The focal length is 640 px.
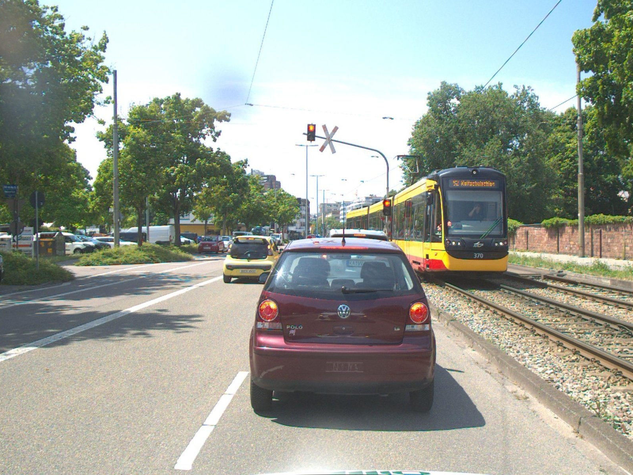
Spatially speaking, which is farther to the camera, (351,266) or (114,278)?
(114,278)

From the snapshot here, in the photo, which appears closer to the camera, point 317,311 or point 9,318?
point 317,311

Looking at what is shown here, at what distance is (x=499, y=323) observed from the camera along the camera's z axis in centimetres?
1141

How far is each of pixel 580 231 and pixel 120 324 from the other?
102 ft

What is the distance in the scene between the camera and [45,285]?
70.9ft

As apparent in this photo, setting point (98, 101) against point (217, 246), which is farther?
point (217, 246)

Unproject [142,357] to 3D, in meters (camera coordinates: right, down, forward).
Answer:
(-2.12, 1.40, 7.90)

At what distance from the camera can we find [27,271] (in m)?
22.9

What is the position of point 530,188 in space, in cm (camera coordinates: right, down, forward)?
(2287, -502, 6729)

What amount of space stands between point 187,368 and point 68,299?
9436mm

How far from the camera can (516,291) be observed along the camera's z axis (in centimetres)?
1725

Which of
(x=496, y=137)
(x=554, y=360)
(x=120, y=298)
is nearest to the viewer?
(x=554, y=360)

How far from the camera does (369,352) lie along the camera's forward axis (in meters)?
5.10

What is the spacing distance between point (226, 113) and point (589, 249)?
30193 millimetres

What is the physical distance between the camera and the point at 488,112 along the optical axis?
68992 millimetres

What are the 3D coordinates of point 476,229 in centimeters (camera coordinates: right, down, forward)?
(498, -23, 1970)

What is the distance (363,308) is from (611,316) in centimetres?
853

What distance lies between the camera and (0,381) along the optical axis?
6.68m

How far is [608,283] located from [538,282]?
2196 mm

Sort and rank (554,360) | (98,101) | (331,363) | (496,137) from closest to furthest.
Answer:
(331,363) → (554,360) → (98,101) → (496,137)

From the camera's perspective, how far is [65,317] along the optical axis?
39.2 ft

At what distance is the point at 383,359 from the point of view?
16.7ft

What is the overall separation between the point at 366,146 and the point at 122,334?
21786mm
